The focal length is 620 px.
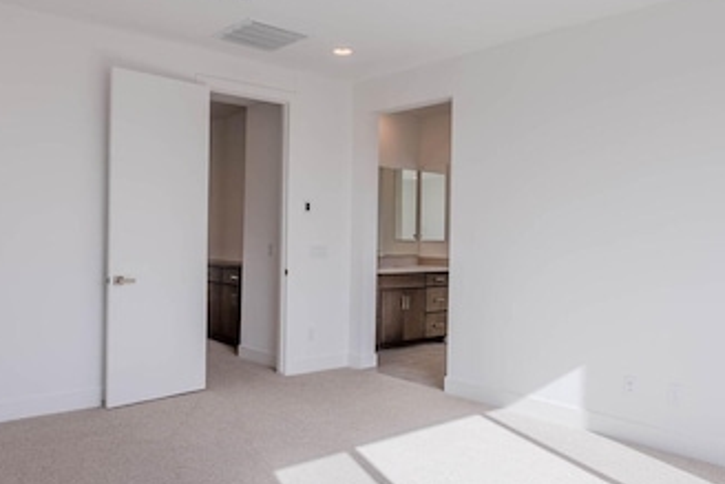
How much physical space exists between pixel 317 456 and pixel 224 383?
72.2 inches

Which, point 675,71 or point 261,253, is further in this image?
point 261,253

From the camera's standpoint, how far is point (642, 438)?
3.79 metres

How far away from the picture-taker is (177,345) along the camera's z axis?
15.4ft

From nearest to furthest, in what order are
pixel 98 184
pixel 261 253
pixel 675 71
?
pixel 675 71 < pixel 98 184 < pixel 261 253

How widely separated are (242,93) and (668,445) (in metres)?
3.97

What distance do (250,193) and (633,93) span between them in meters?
3.61

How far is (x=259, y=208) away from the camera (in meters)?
6.01

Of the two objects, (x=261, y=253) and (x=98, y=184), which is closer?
(x=98, y=184)

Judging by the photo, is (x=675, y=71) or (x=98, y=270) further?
(x=98, y=270)

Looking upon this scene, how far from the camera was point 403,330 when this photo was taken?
22.3 ft

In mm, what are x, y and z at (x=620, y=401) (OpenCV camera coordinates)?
(1602, 988, 3908)

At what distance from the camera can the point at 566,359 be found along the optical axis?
4184 mm

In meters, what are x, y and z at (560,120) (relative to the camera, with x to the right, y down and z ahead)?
(1.35, -0.83, 4.23)

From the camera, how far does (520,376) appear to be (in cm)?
445

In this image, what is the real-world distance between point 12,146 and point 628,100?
3.94 metres

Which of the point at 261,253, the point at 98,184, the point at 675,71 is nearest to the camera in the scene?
the point at 675,71

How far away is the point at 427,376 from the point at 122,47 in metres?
3.62

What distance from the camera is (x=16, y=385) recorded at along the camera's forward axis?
160 inches

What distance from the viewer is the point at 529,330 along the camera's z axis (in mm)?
4416

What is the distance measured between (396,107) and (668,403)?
10.4 ft

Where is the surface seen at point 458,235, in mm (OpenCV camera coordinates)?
(758, -56, 4911)

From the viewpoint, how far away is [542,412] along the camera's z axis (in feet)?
14.1
